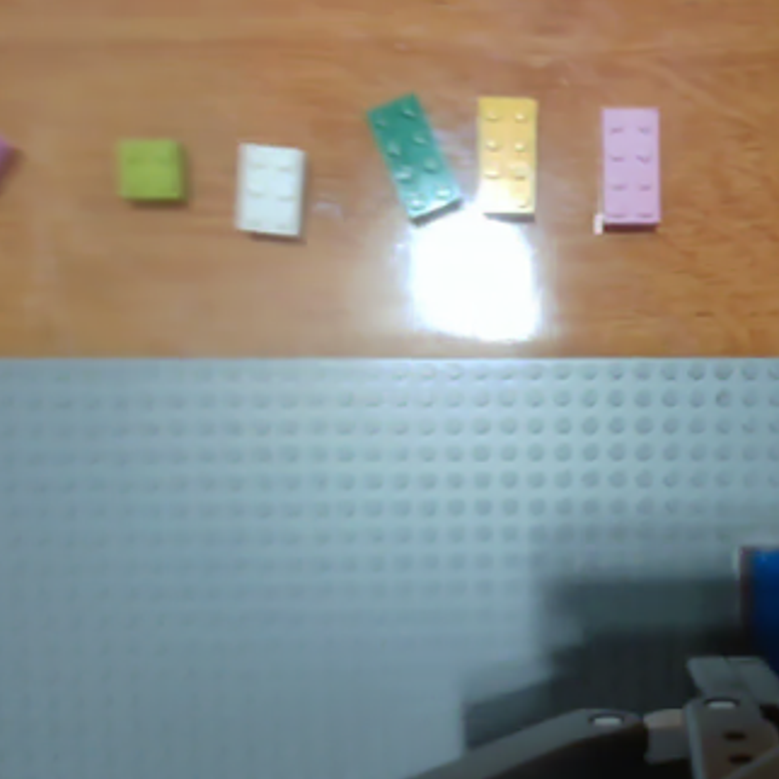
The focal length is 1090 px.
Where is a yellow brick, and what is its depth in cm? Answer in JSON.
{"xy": [509, 114], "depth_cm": 30.9}
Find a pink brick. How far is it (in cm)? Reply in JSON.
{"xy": [632, 160], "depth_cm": 31.1}
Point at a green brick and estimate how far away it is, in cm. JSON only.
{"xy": [400, 127], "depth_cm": 30.9}
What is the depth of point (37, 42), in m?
0.31
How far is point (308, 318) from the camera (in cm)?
32.0
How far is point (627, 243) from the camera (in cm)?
32.2
